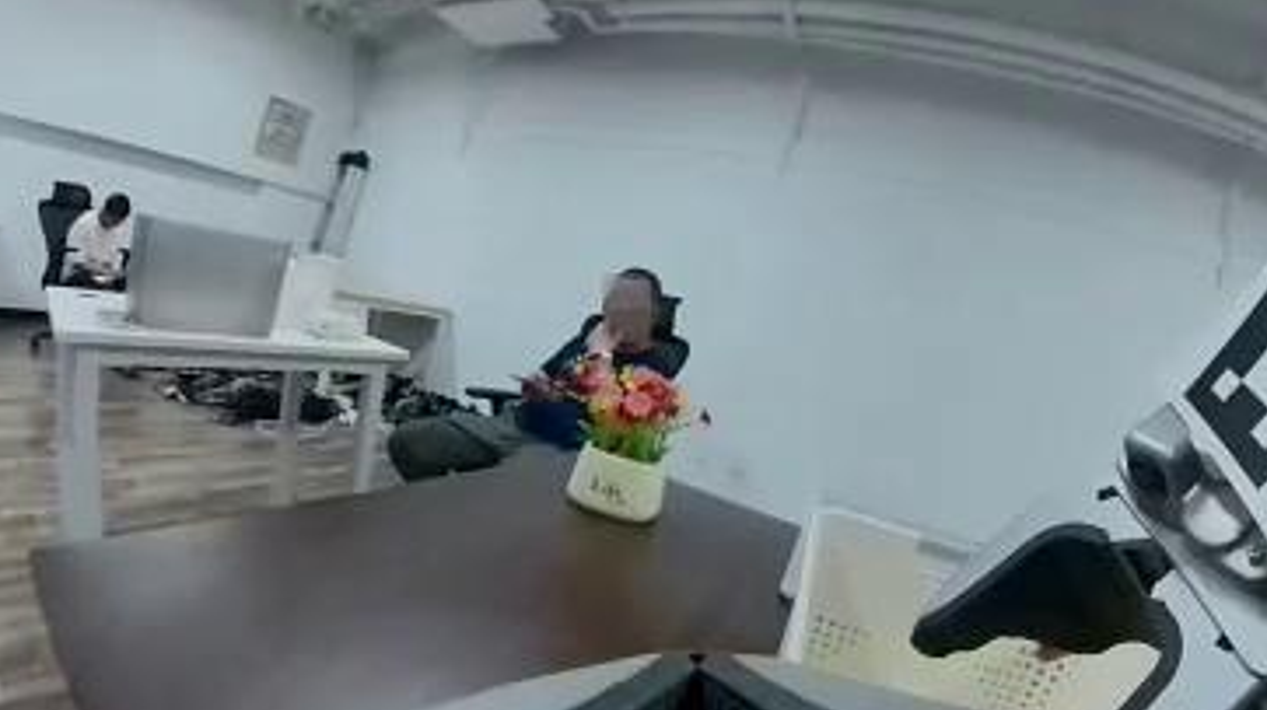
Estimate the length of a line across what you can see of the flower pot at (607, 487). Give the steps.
Physical size ≈ 11.5 cm
Edge pixels: (571, 471), (658, 499)
Apparent size = √((658 − 571)² + (499 − 471)²) = 91 px
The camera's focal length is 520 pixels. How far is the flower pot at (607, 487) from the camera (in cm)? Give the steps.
Distance from the camera = focal length × physical size / apparent size = 520 × 11.5 / 91 = 65.7 cm
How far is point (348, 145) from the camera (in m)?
4.39
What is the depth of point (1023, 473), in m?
2.38
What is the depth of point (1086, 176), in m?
2.25
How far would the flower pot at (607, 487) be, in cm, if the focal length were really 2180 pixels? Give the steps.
Distance from the camera = focal length × physical size / apparent size = 2180 × 11.5 / 91 = 275.5 cm
